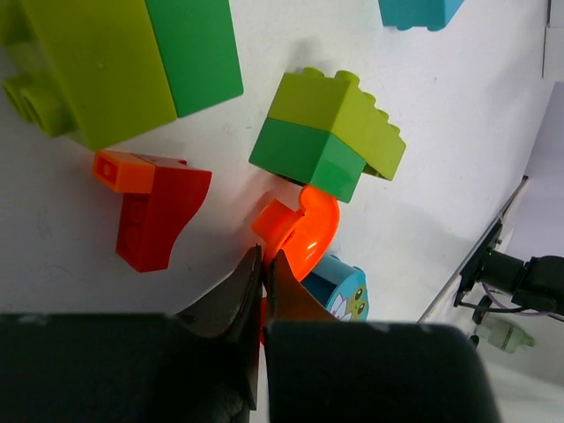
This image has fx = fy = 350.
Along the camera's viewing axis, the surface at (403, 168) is twenty-five centimetres out.
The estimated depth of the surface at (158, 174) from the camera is nine centimetres.
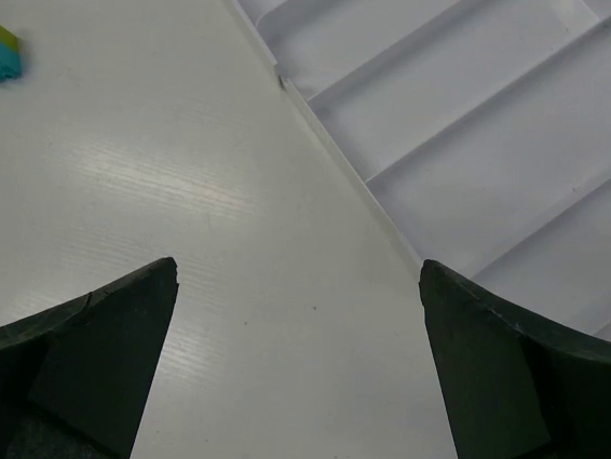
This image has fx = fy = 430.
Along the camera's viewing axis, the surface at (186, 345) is thirty-five centimetres out.
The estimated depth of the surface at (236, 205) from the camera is thirty-six centimetres.
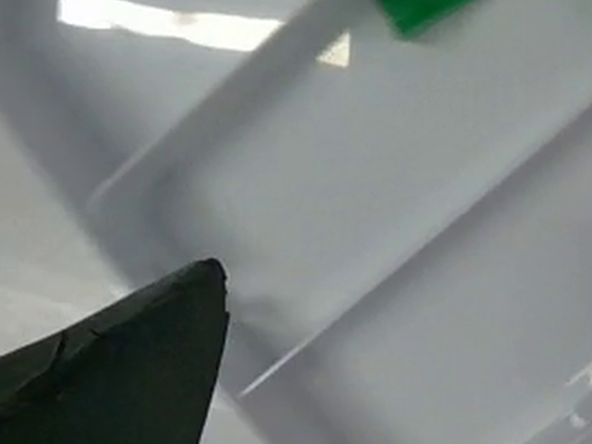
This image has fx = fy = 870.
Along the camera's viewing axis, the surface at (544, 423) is thirty centimetres out.
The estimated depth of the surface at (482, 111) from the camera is twenty-nine centimetres.
